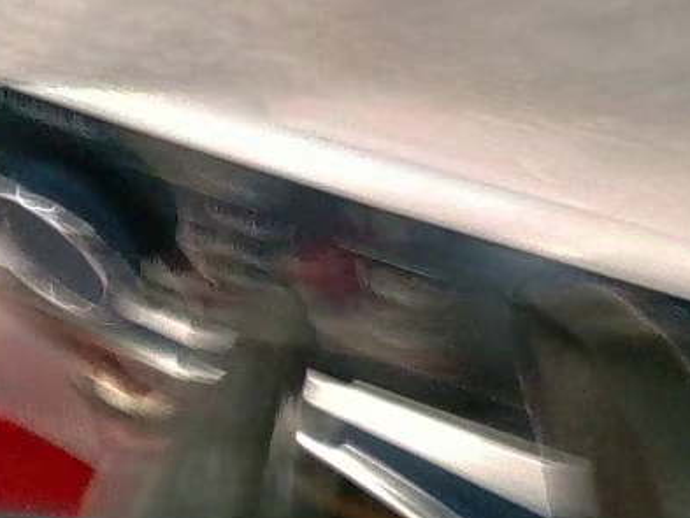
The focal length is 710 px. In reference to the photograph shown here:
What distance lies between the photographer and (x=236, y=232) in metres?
0.190

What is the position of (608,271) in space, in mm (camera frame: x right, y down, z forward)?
(52, 2, 140)

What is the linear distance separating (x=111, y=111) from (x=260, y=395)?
0.118 metres

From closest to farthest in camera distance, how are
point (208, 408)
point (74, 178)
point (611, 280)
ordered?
1. point (208, 408)
2. point (611, 280)
3. point (74, 178)

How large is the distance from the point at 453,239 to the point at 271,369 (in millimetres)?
87

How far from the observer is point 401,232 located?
16.1 cm

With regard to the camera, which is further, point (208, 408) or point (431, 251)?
point (431, 251)

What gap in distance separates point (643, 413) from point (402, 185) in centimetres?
8.8

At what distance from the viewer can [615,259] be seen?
13.6 centimetres

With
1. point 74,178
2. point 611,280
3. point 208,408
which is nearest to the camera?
point 208,408

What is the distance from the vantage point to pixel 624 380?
0.233 feet

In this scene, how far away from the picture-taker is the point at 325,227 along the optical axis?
0.564ft

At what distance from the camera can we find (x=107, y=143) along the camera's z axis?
18.1 cm

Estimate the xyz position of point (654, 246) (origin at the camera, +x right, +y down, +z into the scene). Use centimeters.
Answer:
(5.8, -0.2, 13.0)

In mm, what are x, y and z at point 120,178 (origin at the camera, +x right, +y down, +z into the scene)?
(-60, -22, 192)

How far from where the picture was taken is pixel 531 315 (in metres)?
0.092

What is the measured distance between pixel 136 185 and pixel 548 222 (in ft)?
0.361

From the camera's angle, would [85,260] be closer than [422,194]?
No

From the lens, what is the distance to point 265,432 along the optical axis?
0.067 metres

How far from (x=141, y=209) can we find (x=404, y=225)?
8.2cm

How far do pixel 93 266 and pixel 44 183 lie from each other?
1.15 inches

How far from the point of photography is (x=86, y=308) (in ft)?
0.804

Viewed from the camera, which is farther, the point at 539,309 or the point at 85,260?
the point at 85,260
